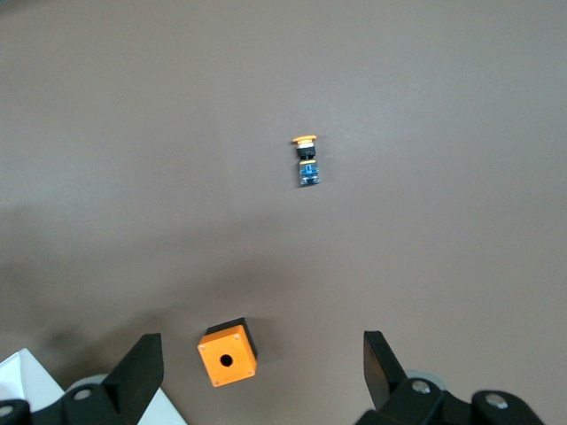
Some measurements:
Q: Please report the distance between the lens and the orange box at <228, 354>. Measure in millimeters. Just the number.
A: 557
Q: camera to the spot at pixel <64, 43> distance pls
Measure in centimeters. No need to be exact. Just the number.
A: 56
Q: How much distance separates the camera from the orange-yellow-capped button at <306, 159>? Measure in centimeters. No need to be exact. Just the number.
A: 55
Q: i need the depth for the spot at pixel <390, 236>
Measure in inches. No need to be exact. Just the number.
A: 23
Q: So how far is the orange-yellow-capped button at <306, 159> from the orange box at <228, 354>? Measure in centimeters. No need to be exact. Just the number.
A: 34
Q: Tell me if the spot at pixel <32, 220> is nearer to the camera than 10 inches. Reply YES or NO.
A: NO
